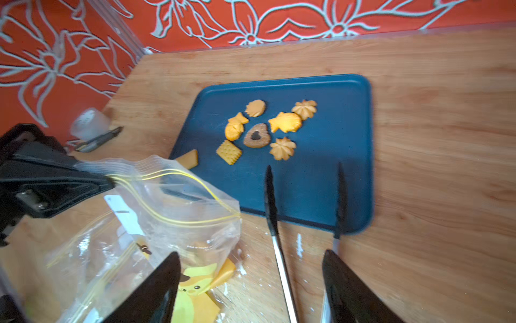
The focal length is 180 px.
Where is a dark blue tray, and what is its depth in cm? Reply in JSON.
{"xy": [334, 137], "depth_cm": 30.5}
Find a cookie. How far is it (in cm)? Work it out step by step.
Location: (257, 139)
Endpoints: (243, 141), (267, 133)
Apparent size = sqrt((267 - 243)^2 + (141 - 133)^2) = 25 px
Physical size ≈ 4.9 cm
Distance = focal length * physical size / apparent size = 180 * 4.9 / 25 = 35.3 cm
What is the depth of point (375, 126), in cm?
29.4
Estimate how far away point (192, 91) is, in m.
0.50
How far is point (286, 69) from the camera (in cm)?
42.1
